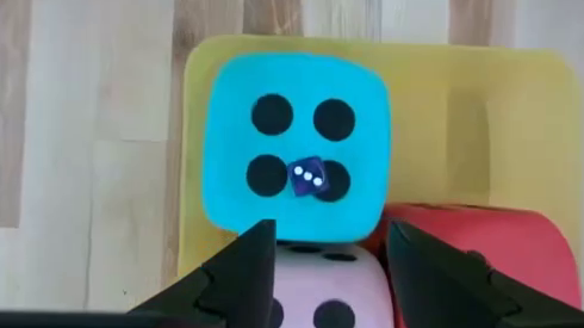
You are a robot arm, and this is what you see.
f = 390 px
depth reading for the cyan die ... 15.9 cm
the cyan die span across ... 7.6 cm
the yellow tray depth estimate ... 24.7 cm
